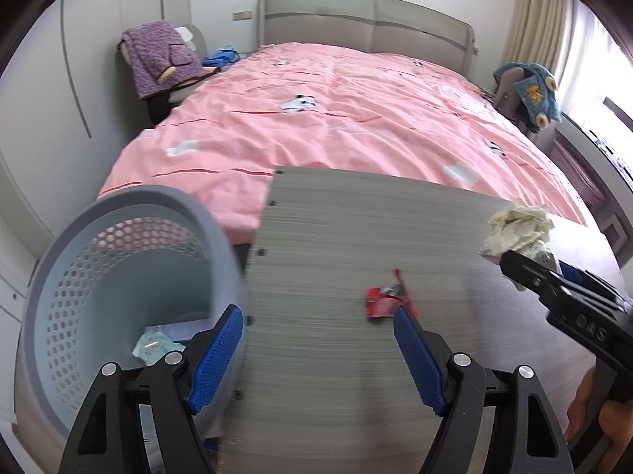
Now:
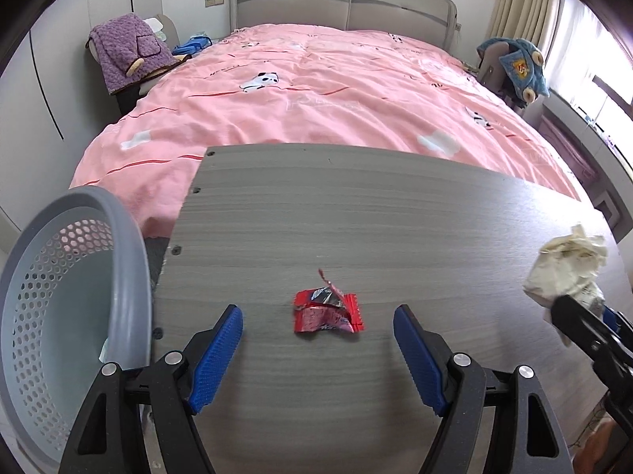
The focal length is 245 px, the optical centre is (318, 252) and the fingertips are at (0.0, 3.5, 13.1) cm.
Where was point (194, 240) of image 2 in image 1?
[274, 245]
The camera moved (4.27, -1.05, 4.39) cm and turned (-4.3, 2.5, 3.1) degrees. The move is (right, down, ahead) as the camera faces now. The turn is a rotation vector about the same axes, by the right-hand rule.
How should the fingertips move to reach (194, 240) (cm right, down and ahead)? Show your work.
Same point in image 1: (274, 245)
Lens distortion: too large to triangulate
Estimated depth ≈ 15.4 cm
Right of the camera ≈ -8.6 cm
Down from the camera ≈ -0.8 cm
Offset = (right, down, depth) - fingertips = (-8.6, -0.8, 15.4) - (0.0, 3.5, 13.1) = (-8.6, -4.3, 2.3) cm
Between the fingers? no
